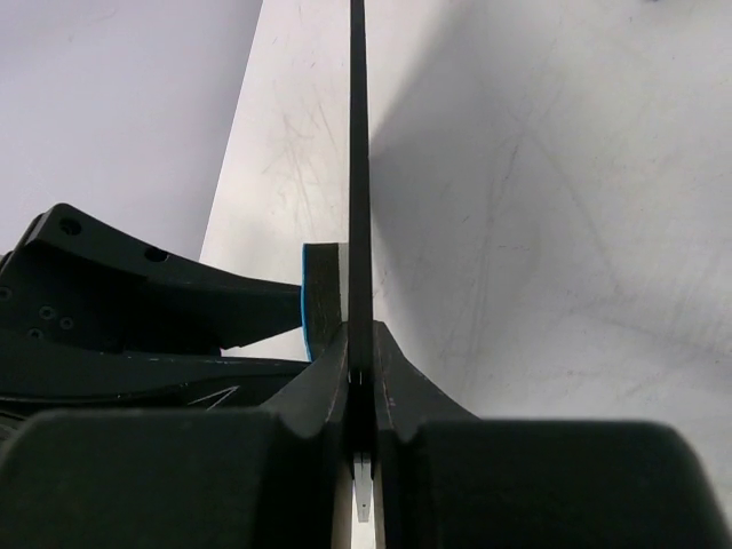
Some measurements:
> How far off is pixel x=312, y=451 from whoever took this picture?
0.044 metres.
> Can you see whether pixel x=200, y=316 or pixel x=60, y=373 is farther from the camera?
Pixel x=200, y=316.
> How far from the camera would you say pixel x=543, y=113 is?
0.267 metres.
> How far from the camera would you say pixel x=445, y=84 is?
0.340 metres.
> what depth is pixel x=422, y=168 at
0.348 metres.
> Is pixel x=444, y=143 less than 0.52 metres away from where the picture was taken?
Yes.
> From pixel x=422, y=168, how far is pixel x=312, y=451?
0.325 metres.
